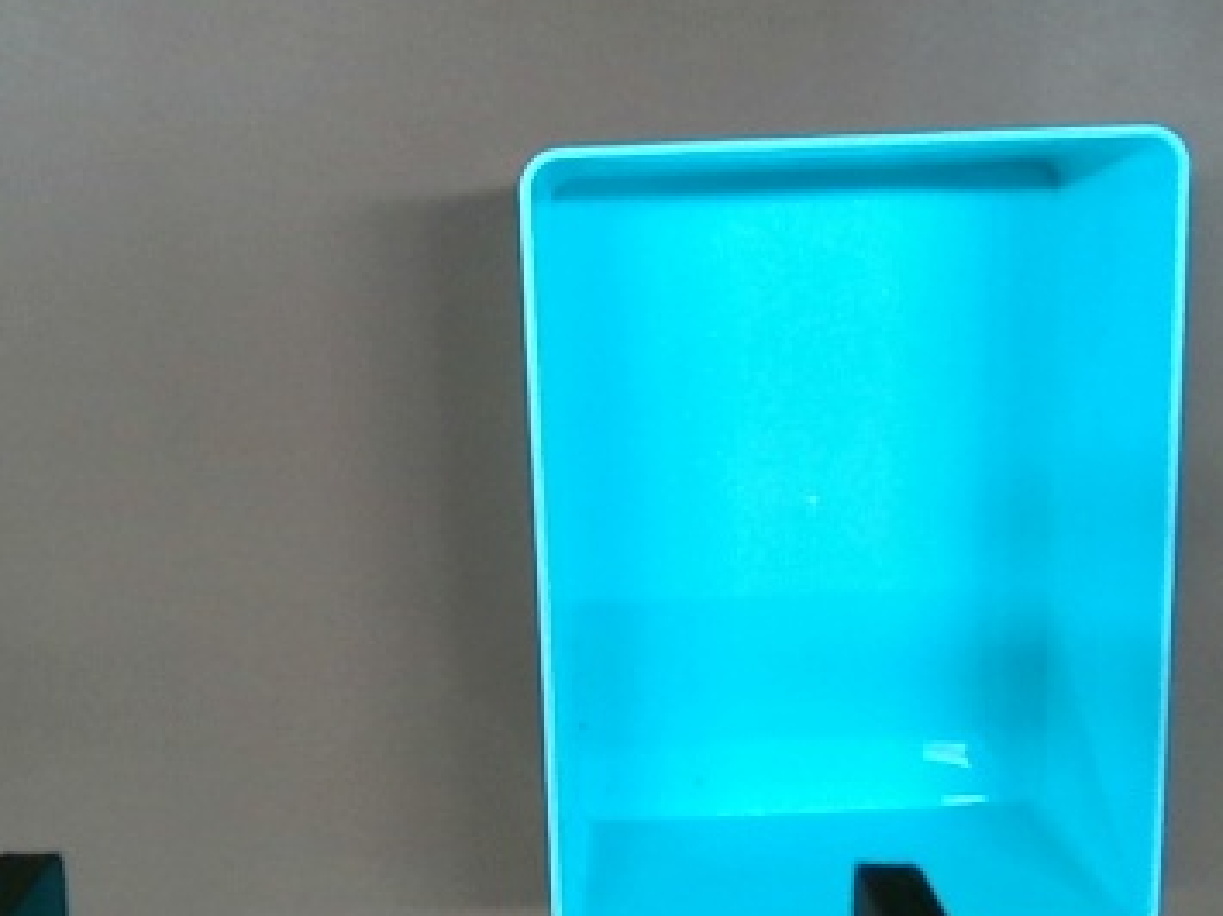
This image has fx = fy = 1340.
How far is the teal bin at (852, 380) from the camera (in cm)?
55.6
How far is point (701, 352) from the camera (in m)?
0.59
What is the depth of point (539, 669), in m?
0.61
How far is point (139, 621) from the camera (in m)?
0.61
